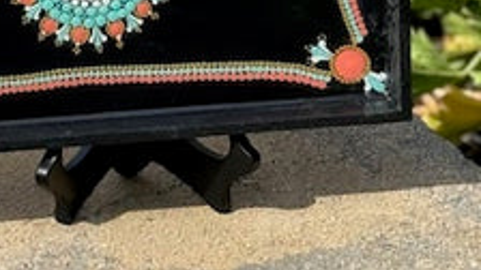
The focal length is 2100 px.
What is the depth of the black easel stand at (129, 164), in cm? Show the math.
Endpoints: (35, 181), (259, 164)
Actual span ≈ 23.8 cm
Span in pixels = sqrt((259 - 35)^2 + (181 - 164)^2) = 225 px
Depth = focal length * actual span / span in pixels = 2100 * 23.8 / 225 = 222.1 cm
